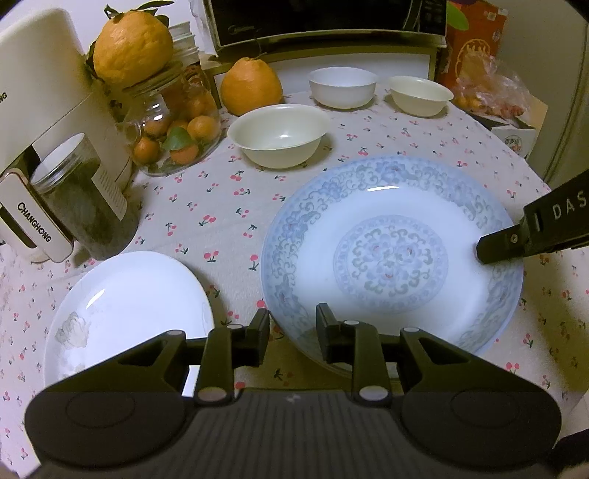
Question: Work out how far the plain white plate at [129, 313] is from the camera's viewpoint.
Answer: The plain white plate at [129, 313] sits 7.6 inches from the camera.

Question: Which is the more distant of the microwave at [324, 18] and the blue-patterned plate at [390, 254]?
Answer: Checking the microwave at [324, 18] against the blue-patterned plate at [390, 254], the farther from the camera turns out to be the microwave.

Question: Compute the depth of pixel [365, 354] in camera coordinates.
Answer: Relative to the camera, pixel [365, 354] sits at a depth of 3.0 inches.

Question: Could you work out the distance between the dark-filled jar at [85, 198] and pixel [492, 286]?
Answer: As the crow flies, the dark-filled jar at [85, 198] to pixel [492, 286] is 13.1 inches.

